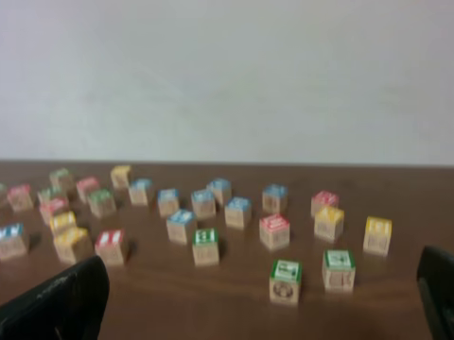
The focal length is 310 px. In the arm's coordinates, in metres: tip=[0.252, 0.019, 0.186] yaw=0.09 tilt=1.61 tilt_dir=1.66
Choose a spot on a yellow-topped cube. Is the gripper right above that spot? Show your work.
Yellow-topped cube: at (378, 226)
Where the gripper would land: below the picture
Gap right in the picture ~ 0.148 m
Gap up in the picture ~ 0.255 m
Picture right, in the arm's axes = (cos(yaw), sin(yaw)) = (cos(0.09), sin(0.09)) = (0.996, 0.090)
Picture up, in the arm's axes = (-sin(yaw), cos(yaw)) = (-0.090, 0.996)
Move = gap right * picture right + gap up * picture up = 0.148 * (0.996, 0.090) + 0.255 * (-0.090, 0.996) = (0.124, 0.267) m
Goal = tip + move = (0.252, 0.019) + (0.124, 0.267) = (0.376, 0.286) m
Distance to move = sqrt(0.124**2 + 0.267**2) = 0.294 m
Lined up (within 0.02 m)? 0.294 >= 0.02, so no
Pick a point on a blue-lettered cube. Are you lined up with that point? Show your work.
Blue-lettered cube: at (10, 240)
Where the gripper would land: below the picture
Gap right in the picture ~ -0.324 m
Gap up in the picture ~ 0.252 m
Picture right, in the arm's axes = (cos(yaw), sin(yaw)) = (cos(0.09), sin(0.09)) = (0.996, 0.090)
Picture up, in the arm's axes = (-sin(yaw), cos(yaw)) = (-0.090, 0.996)
Move = gap right * picture right + gap up * picture up = -0.324 * (0.996, 0.090) + 0.252 * (-0.090, 0.996) = (-0.345, 0.222) m
Goal = tip + move = (0.252, 0.019) + (-0.345, 0.222) = (-0.093, 0.241) m
Distance to move = sqrt((-0.345)**2 + 0.222**2) = 0.410 m
Lined up (within 0.02 m)? 0.410 >= 0.02, so no
